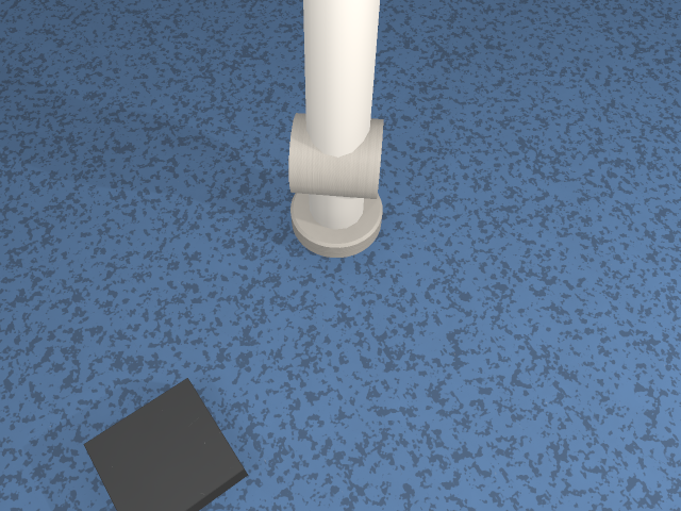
Prompt: The box at column 166, row 456 is how far from the camera?
A) 0.369 m
B) 2.087 m
C) 0.658 m
D) 1.172 m
Response: C

Prompt: Determine the distance from the spot at column 332, row 254 to the spot at column 181, row 104.
A) 0.384 m
B) 0.819 m
Response: A

Prompt: Work out how far the spot at column 111, row 190 is from the camera's viewpoint.
A) 1.712 m
B) 0.886 m
Response: B

Prompt: The spot at column 181, row 104 — depth?
A) 0.975 m
B) 0.558 m
Response: A

